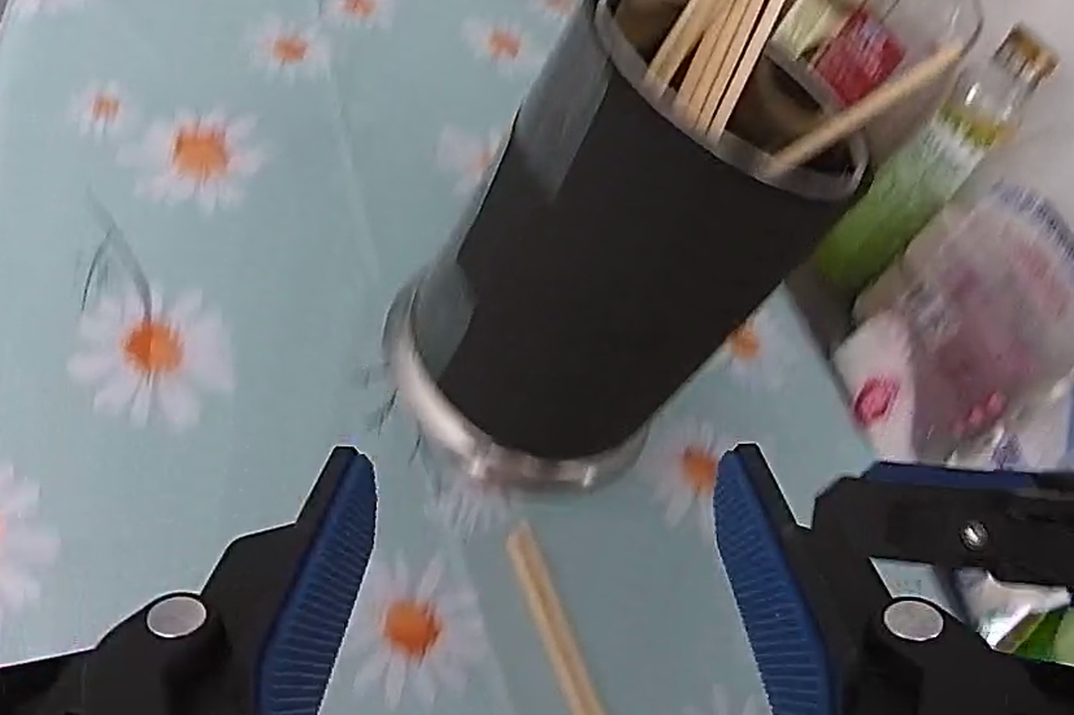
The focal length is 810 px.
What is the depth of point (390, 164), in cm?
39.0
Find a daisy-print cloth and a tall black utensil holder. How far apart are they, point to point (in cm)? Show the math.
Daisy-print cloth: at (255, 78), depth: about 38.5 cm
Tall black utensil holder: at (622, 243), depth: about 22.8 cm
Gap in the image plane: about 19.4 cm
Depth gap = 38.5 - 22.8 = 15.7 cm
Total distance = sqrt(gap in the image plane^2 + depth gap^2) = sqrt(19.4^2 + 15.7^2) = 25.0 cm
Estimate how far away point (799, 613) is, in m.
0.084
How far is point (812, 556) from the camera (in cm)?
9.3
